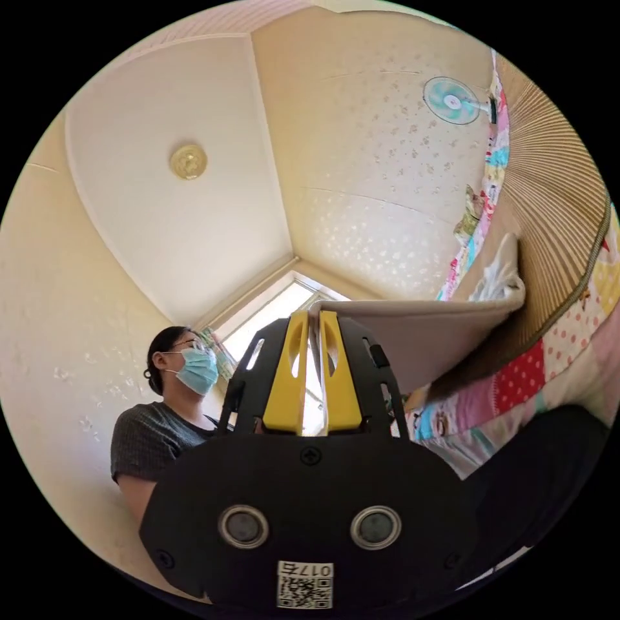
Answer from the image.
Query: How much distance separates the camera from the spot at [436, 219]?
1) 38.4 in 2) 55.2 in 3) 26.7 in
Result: 2)
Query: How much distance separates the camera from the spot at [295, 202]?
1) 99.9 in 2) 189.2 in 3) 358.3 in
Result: 1)
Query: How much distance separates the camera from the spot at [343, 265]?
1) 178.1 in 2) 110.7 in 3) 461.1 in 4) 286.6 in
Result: 2)
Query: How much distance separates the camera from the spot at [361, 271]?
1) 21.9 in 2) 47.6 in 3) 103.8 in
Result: 3)
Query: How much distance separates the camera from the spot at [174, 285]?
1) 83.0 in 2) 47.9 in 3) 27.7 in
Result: 1)
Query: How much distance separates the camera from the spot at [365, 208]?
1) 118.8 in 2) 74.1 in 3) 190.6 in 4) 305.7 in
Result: 2)
